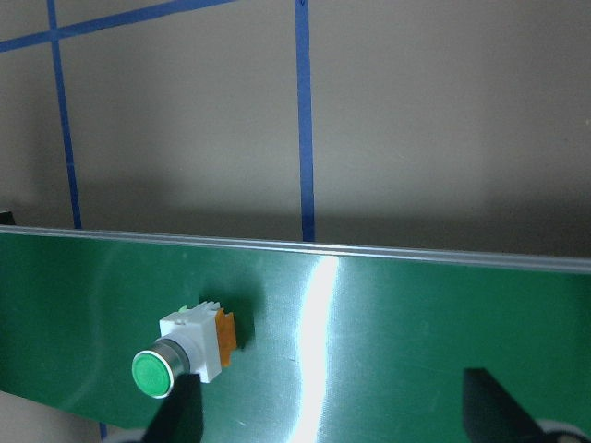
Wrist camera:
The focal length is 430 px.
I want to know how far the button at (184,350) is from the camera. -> ~10.0 in
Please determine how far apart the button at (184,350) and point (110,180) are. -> ~8.0 in
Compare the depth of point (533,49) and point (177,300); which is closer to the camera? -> point (533,49)
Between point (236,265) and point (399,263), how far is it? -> ~4.0 in
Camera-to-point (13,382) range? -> ~14.8 in
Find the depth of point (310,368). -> ~10.3 in
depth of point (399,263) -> ~9.0 in
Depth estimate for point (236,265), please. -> ~10.6 in
